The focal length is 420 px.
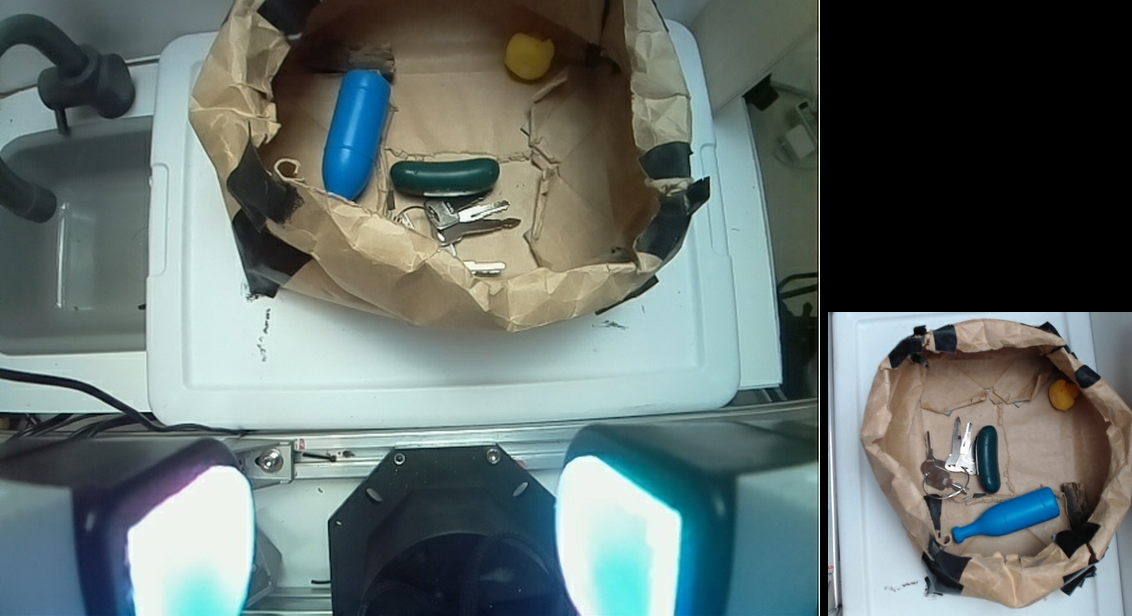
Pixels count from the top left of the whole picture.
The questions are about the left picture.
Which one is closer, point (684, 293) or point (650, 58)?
point (650, 58)

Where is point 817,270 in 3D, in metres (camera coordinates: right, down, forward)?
(0.318, -0.033, 0.280)

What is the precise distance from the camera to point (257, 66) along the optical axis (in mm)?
212

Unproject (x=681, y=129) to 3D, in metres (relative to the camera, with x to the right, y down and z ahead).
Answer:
(0.141, -0.089, 0.192)

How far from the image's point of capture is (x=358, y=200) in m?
0.293

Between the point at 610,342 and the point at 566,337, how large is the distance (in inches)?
1.18

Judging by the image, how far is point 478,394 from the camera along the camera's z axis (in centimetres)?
27.9

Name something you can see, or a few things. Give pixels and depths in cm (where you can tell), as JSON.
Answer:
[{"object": "white board", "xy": [423, 366], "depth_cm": 28.2}, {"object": "yellow duck", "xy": [528, 57], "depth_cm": 28.0}, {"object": "grey tub", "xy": [71, 255]}]

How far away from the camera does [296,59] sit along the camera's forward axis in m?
0.294

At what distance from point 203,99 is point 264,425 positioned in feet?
0.646

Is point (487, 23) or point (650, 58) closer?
point (650, 58)

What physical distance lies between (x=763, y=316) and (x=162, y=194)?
439 mm

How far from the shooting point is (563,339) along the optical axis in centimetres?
28.1

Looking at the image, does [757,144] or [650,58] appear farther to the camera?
[757,144]

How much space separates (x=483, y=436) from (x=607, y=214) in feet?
0.570

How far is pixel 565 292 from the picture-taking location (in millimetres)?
184

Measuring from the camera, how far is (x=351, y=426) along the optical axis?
0.279 metres

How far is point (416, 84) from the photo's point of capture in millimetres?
301
